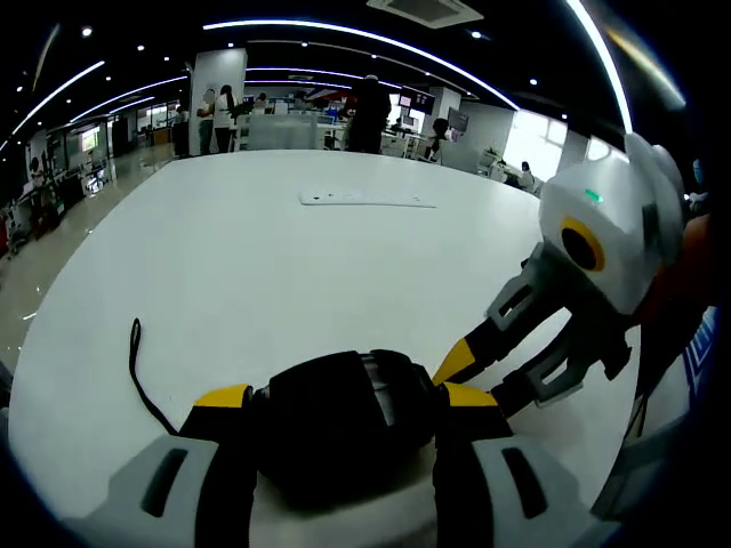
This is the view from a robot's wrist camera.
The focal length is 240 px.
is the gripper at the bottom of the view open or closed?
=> it's partly open, with its fingers on either side of a black object.
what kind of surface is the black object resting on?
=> a white tabletop
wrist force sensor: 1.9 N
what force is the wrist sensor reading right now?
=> 1.9 N
What's the distance from my viewpoint to the spot at (x=344, y=428)?
=> 0.07 m
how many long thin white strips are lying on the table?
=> just one
What's the depth of point (x=338, y=276) in this frame?
=> 0.25 m
Point (x=501, y=154) or point (x=396, y=136), which one's closer?
=> point (x=396, y=136)
Relative to point (x=338, y=126), how far back does point (x=516, y=123) sit?
=> 1.39 m
